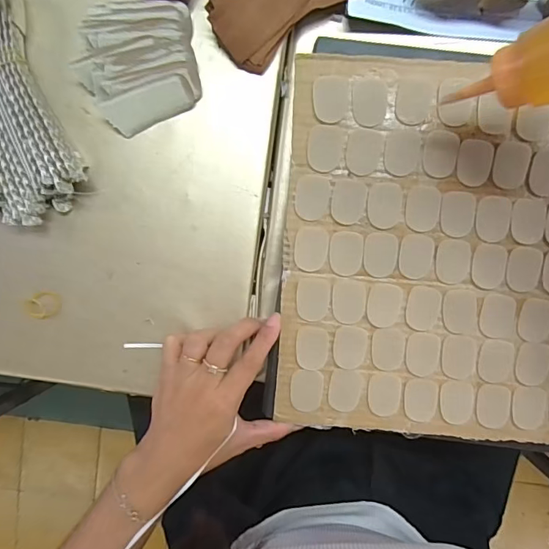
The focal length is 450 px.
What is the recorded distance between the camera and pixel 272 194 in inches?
15.19

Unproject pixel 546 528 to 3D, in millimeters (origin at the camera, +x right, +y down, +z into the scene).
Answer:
(691, 647, 1125)

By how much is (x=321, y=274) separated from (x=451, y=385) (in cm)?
13.7

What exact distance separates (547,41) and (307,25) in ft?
0.644

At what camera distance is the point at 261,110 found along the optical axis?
374 millimetres

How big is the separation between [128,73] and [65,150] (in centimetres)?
7.6

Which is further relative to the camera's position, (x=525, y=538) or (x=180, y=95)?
(x=525, y=538)

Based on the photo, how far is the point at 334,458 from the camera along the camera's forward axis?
0.434 metres

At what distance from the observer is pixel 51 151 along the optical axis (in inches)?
13.69

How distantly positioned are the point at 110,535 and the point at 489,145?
40.8 cm

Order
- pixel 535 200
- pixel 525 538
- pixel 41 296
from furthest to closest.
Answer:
pixel 525 538 → pixel 41 296 → pixel 535 200

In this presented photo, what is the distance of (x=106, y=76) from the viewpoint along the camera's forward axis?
13.67 inches

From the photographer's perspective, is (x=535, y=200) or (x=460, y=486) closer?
(x=535, y=200)

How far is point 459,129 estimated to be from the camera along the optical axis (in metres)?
0.345

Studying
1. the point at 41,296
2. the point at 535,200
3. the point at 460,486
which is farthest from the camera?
the point at 460,486

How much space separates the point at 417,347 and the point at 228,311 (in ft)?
0.514

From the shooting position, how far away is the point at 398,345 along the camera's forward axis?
1.167 feet

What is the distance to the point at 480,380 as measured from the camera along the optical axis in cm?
35.6

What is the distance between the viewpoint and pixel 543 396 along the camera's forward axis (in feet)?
1.163

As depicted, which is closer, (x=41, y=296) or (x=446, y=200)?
(x=446, y=200)

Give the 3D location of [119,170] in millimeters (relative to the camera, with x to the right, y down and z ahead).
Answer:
(-130, -86, 377)

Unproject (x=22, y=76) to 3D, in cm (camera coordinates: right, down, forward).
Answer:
(-19.3, -15.2, 34.9)

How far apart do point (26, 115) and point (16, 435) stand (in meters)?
1.110
